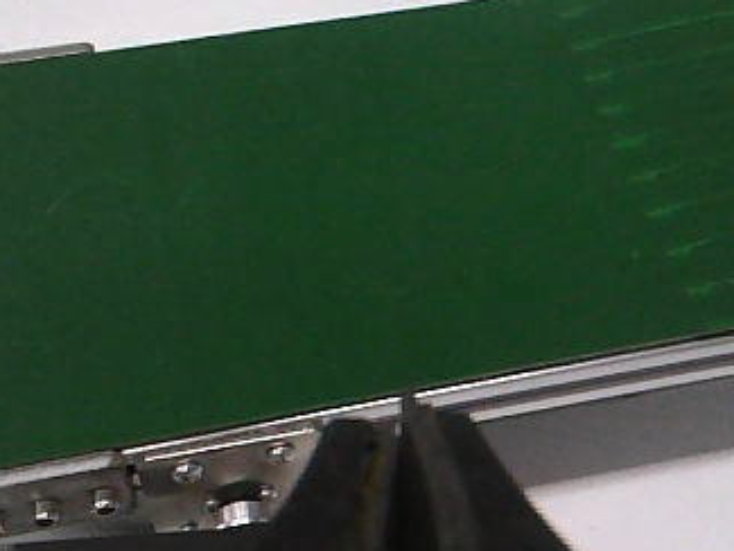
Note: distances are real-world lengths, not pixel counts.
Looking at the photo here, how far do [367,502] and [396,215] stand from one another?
9.26 inches

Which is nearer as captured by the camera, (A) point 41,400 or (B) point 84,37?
(A) point 41,400

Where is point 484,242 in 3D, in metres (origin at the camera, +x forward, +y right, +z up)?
(0.323, 0.034, 0.010)

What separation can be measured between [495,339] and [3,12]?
0.986 feet

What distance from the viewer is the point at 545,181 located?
0.34 m

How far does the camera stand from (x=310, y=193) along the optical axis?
1.100ft

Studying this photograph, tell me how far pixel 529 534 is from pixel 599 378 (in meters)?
0.22

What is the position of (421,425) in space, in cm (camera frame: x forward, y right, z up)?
(11.3, 0.6, -1.5)

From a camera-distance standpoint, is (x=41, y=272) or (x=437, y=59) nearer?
(x=41, y=272)

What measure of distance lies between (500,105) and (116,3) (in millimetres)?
216

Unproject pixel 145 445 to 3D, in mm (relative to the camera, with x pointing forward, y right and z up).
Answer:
(287, -56, -43)

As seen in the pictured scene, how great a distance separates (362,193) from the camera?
335 mm

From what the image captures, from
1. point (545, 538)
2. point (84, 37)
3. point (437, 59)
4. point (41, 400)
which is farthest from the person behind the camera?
point (84, 37)

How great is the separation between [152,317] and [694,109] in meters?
0.18

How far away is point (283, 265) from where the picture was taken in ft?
1.05

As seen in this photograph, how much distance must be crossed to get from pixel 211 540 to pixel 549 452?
121 millimetres

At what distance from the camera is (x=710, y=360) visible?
1.004 ft

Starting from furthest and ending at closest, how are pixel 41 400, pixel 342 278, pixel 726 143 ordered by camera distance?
pixel 726 143 → pixel 342 278 → pixel 41 400

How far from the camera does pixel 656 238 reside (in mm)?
323

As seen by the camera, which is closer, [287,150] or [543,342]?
[543,342]

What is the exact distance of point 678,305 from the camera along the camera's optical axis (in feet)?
1.01

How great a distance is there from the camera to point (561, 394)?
306mm

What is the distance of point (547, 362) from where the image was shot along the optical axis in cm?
29.9
